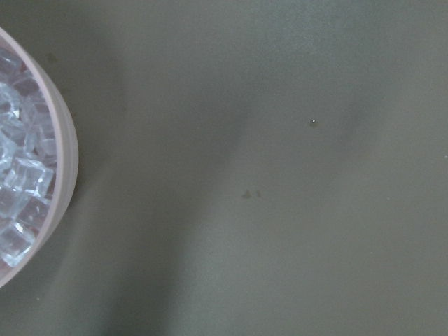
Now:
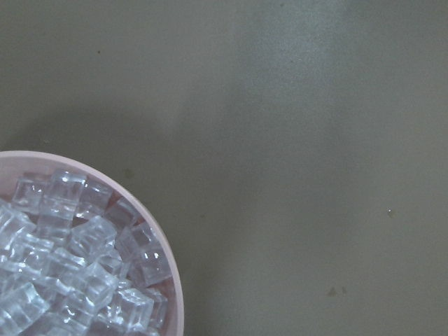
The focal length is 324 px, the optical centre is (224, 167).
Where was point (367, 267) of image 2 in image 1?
[284, 174]
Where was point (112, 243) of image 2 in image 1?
[16, 113]
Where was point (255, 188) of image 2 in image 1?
[180, 86]
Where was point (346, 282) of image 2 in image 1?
[262, 187]
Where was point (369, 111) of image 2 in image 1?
[304, 16]
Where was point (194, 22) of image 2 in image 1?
out of view
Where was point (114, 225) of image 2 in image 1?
[19, 94]
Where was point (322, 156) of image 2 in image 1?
[251, 59]
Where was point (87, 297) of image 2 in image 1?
out of view
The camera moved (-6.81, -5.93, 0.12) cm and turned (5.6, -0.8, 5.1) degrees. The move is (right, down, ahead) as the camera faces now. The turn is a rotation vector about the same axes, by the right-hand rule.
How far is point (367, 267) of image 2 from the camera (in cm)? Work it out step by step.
Same point in image 1: (284, 174)
Lens distortion: small
With the camera's turn undone = (284, 174) rotated by (-5.6, 0.8, -5.1) degrees = (291, 200)
Disparity in x = 291 - 367 = -76 px
Pixels from centre = 291 - 224 = 67 px
Depth = (focal length × move right - pixels from centre × move ahead) / disparity = (324 × (-6.81) - 67 × 0.12) / (-76) = (-2206.44 - 8.04) / (-76) = -2214.48 / (-76) = 29.1 cm
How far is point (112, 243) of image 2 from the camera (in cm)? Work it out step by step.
Same point in image 1: (16, 113)
Lens distortion: small
With the camera's turn undone = (16, 113) rotated by (-5.6, 0.8, -5.1) degrees = (22, 164)
Disparity in x = 22 - 112 = -90 px
Pixels from centre = 22 - 224 = -202 px
Depth = (focal length × move right - pixels from centre × move ahead) / disparity = (324 × (-6.81) - (-202) × 0.12) / (-90) = (-2206.44 - (-24.24)) / (-90) = -2182.2 / (-90) = 24.2 cm
